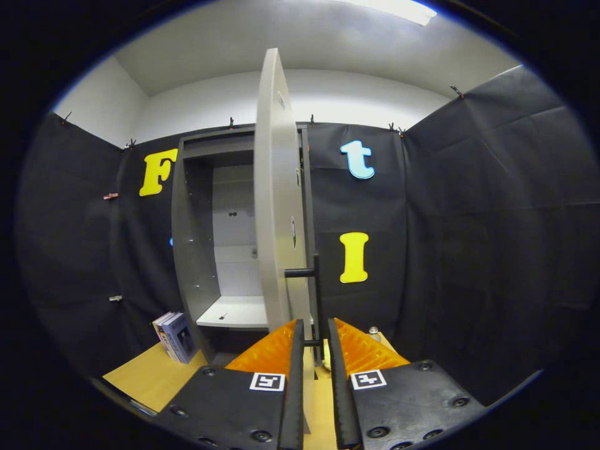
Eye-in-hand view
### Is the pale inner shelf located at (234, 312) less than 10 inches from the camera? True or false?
false

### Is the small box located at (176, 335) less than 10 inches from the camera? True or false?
false

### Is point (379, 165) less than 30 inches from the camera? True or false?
false

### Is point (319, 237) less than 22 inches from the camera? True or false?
false

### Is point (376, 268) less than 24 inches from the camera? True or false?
false

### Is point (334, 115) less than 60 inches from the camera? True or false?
true

